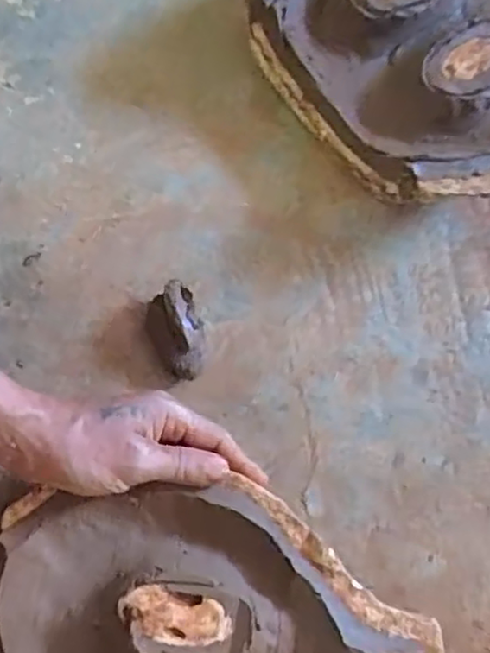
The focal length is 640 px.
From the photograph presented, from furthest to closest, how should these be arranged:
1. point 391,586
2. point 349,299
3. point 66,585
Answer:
point 349,299
point 391,586
point 66,585

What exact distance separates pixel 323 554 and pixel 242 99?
0.367 meters

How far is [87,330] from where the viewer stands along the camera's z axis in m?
0.494

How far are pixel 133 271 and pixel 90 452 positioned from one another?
177 millimetres

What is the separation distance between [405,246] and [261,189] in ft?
0.412

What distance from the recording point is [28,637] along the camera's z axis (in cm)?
38.9

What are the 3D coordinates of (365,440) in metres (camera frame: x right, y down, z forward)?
(0.087, 0.084, 0.484)

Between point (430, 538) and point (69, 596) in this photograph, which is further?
point (430, 538)

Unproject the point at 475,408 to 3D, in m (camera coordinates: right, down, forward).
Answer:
(0.170, 0.061, 0.497)

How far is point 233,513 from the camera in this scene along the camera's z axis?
416 mm

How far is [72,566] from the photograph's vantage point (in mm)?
398

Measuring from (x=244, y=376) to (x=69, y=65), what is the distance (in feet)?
1.052

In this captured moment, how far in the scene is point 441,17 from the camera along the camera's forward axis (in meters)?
0.533

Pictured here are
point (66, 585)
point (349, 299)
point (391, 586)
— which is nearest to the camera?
point (66, 585)

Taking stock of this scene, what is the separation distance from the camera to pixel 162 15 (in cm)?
57.3

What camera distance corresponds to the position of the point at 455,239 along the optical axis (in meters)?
0.537

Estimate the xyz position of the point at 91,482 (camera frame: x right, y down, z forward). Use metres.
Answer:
(-0.092, 0.093, 0.374)

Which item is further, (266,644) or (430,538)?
(430,538)

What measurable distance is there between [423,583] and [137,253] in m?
0.320

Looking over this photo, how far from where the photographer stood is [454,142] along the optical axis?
50.9 centimetres

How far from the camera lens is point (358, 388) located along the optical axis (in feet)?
1.620

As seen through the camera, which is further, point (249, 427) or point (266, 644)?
point (249, 427)

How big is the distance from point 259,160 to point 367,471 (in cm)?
26.2
